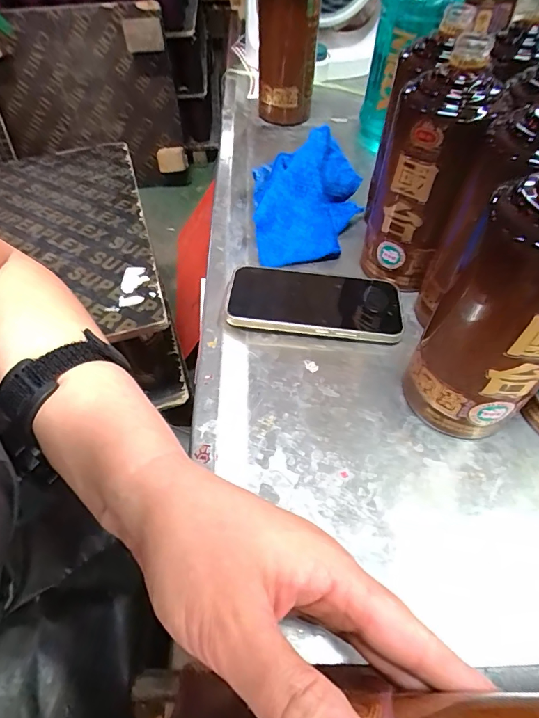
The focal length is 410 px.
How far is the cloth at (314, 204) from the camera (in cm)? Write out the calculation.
Endpoints: (313, 128), (313, 262)
Physical size ~ 15.0 cm
Size in the image = 262 - 128 = 134 px
Distance from the camera = focal length * physical size / size in the image = 410 * 15.0 / 134 = 45.9 cm
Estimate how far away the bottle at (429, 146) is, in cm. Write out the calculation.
Endpoints: (472, 32), (380, 280)
Physical size ~ 22.2 cm
Size in the image = sqrt((472 - 380)**2 + (280 - 32)**2) = 265 px
Distance from the camera = focal length * physical size / size in the image = 410 * 22.2 / 265 = 34.3 cm
